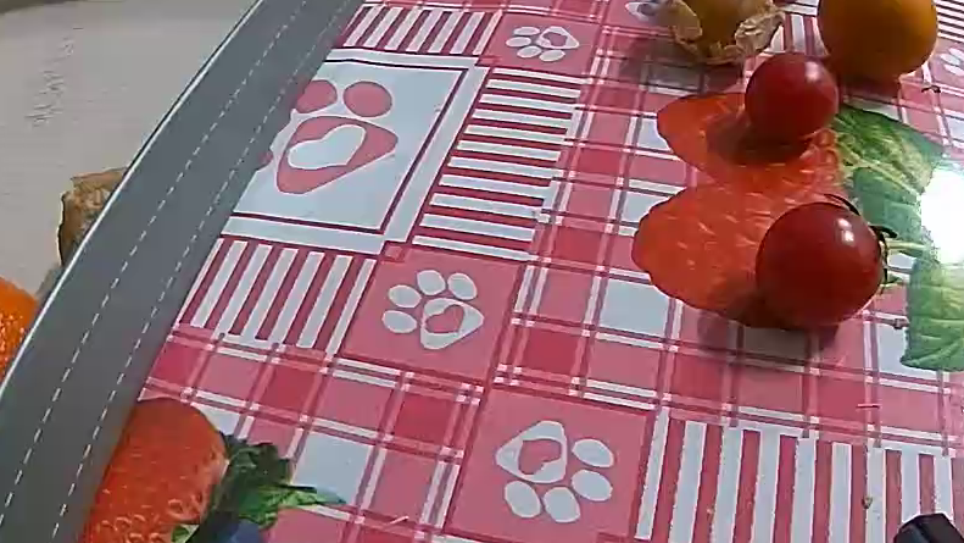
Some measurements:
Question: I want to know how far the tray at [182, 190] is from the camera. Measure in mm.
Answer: 135

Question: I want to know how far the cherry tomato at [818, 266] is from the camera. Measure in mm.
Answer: 128

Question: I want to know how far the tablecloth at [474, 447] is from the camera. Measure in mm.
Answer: 125

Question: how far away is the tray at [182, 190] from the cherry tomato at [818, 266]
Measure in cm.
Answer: 12

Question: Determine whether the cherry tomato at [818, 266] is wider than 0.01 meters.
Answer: Yes.

